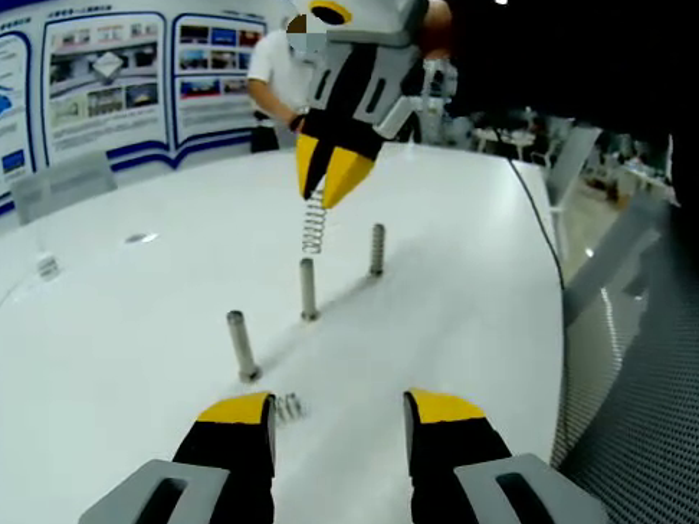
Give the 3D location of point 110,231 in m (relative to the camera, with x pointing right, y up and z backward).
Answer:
(-0.464, 0.056, -0.457)

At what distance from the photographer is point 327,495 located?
132 mm

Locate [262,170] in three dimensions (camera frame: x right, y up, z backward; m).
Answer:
(-0.267, 0.282, -0.885)

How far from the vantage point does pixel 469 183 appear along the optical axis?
0.807 m

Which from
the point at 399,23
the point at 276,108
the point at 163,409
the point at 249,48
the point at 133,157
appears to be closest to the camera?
the point at 399,23

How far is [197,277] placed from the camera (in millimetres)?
329

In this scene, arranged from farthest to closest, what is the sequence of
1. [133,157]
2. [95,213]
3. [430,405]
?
[133,157] → [95,213] → [430,405]

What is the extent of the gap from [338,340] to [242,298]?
4.52 inches

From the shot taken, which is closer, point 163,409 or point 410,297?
point 163,409

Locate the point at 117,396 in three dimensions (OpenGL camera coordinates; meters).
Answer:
(-0.176, -0.106, -0.167)

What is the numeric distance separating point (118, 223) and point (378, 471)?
62.7 cm

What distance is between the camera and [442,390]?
0.666 ft

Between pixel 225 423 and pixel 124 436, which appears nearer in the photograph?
pixel 225 423

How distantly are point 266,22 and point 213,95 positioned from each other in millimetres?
919

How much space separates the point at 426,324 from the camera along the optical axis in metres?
0.271

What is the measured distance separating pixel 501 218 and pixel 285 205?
1.398ft

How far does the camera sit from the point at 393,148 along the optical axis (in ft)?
4.571

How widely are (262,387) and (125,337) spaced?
0.497 feet

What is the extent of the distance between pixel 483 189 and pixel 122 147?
84.30 inches

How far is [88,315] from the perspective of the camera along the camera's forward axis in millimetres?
241

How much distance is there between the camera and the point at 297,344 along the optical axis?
0.244 meters

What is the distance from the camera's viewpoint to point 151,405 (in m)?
0.169

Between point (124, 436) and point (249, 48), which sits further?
point (249, 48)
